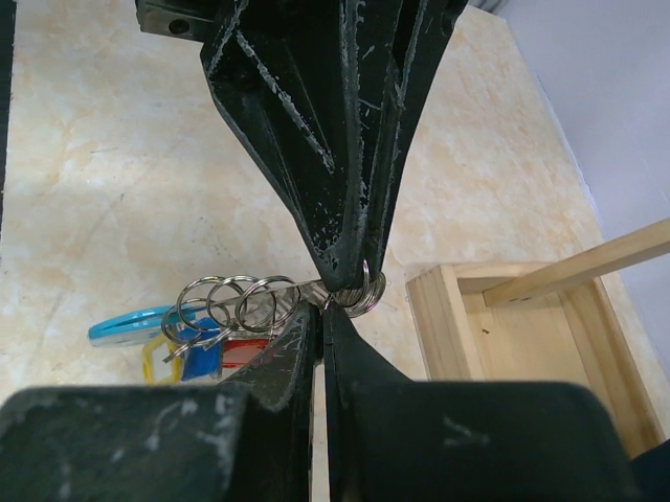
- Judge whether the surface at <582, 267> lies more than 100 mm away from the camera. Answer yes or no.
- yes
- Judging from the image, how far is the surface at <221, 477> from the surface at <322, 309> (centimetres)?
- 10.7 cm
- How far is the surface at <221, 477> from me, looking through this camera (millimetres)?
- 29 mm
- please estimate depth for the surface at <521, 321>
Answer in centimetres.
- 44.0 cm
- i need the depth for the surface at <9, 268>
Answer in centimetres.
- 25.4 cm
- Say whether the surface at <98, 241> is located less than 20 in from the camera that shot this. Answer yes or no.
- yes
